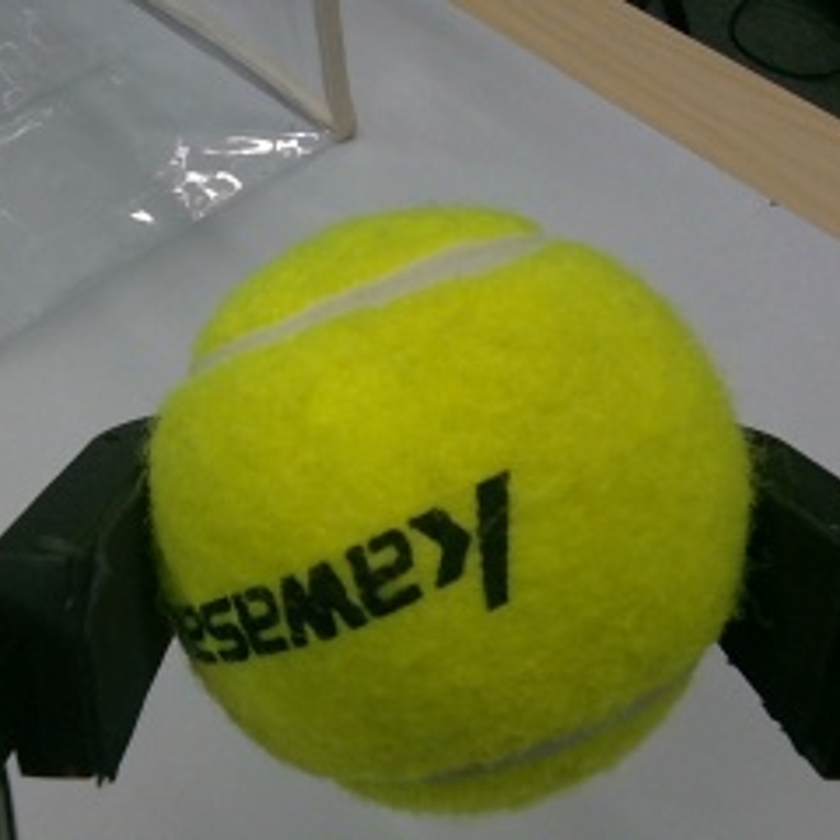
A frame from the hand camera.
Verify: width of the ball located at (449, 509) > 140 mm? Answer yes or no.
No.
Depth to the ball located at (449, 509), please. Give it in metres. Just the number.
0.063
